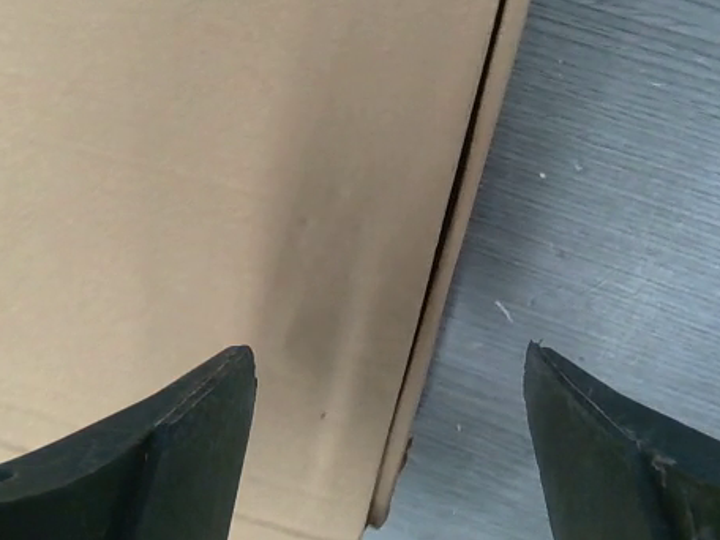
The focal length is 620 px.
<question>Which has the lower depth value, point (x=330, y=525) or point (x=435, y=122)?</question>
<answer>Point (x=435, y=122)</answer>
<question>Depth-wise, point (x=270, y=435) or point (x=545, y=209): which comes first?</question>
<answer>Point (x=270, y=435)</answer>
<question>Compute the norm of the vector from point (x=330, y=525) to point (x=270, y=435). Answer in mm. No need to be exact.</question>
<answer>33 millimeters</answer>
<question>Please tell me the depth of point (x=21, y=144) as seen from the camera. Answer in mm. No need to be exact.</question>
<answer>171 millimeters</answer>
